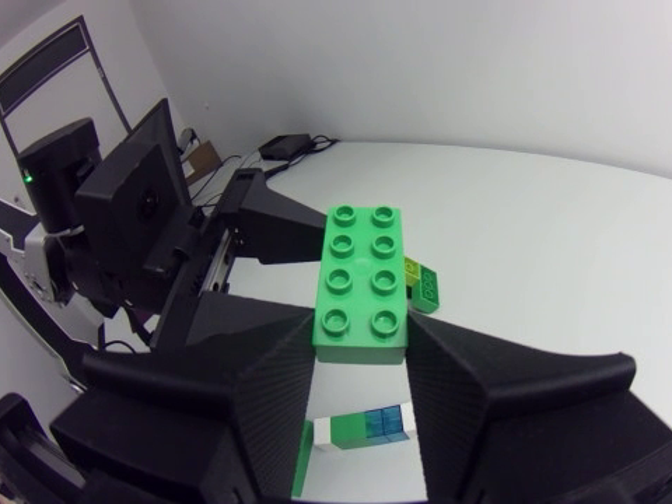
What's the range from the camera to the point at (361, 473)? I need it in centimeters. A rough figure will do.
Maybe 27 cm.
From the camera, how far is the point at (184, 53)? I need it in centimeters. A rough figure will do.
Close to 150 cm.
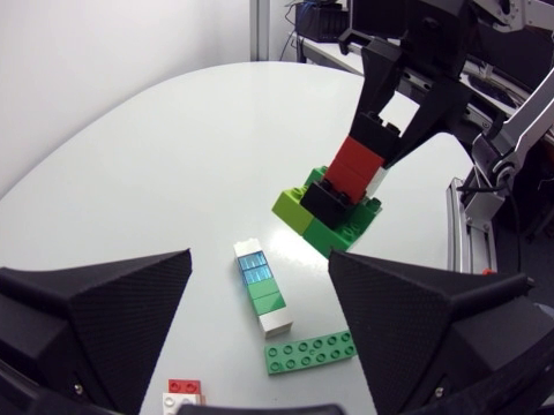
What's the range from the camera to the point at (74, 148)? I need it in centimeters. A rough figure will do.
Maybe 49 cm.
From the camera, how far is the point at (90, 74)? I need it in centimeters. A rough figure will do.
Close to 52 cm.
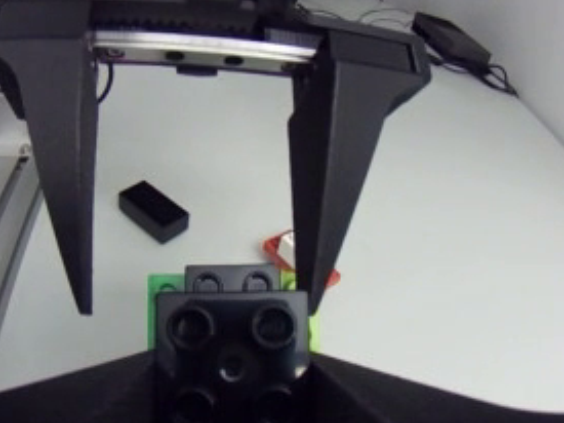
What's the range from the camera to the point at (232, 134)? I need it in centimeters. A rough figure will do.
Maybe 57 cm.
From the camera, how far is the point at (552, 48)? I need it in centimeters. A rough figure will do.
Close to 86 cm.
